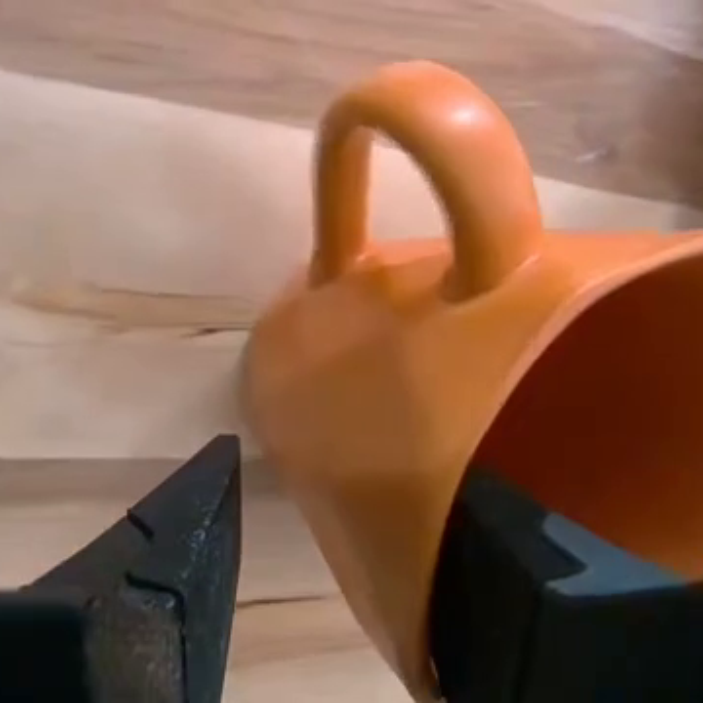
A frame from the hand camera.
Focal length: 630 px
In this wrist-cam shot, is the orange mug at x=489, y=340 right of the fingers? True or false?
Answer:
true
